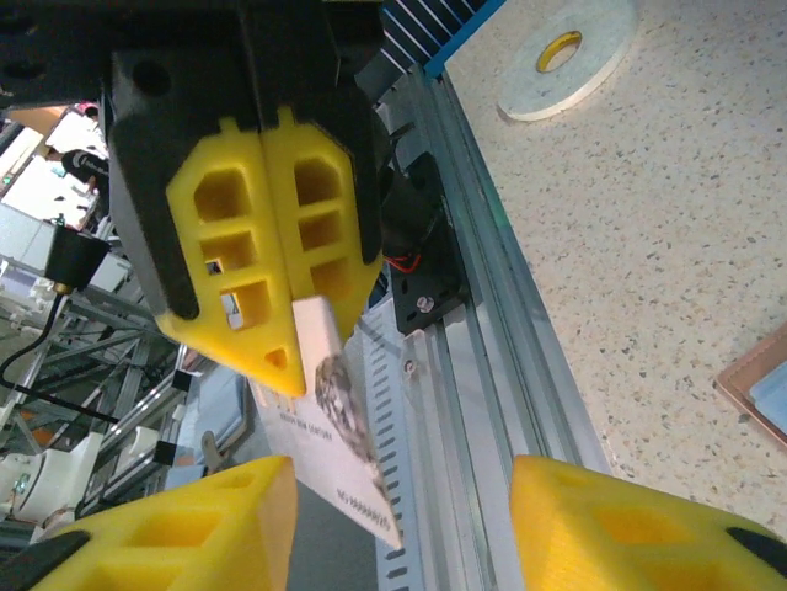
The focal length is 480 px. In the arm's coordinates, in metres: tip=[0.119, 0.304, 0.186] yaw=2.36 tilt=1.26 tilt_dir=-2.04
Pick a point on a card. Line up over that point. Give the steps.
Card: pixel (338, 425)
Going straight down, the gripper lands at: (705, 584)
Offset right in the picture ≈ -0.016 m
Offset up in the picture ≈ 0.015 m
Picture right, in the arm's axes = (cos(yaw), sin(yaw)) = (cos(2.36), sin(2.36)) = (-0.710, 0.704)
Picture up, in the arm's axes = (-sin(yaw), cos(yaw)) = (-0.704, -0.710)
Move = offset right × picture right + offset up × picture up = -0.016 × (-0.710, 0.704) + 0.015 × (-0.704, -0.710) = (0.001, -0.022) m
New position = tip + move = (0.119, 0.304) + (0.001, -0.022) = (0.120, 0.282) m
Distance to move = √(0.001² + (-0.022)²) = 0.022 m
Lined up before the move (within 0.02 m)? 0.022 ≥ 0.02, so no
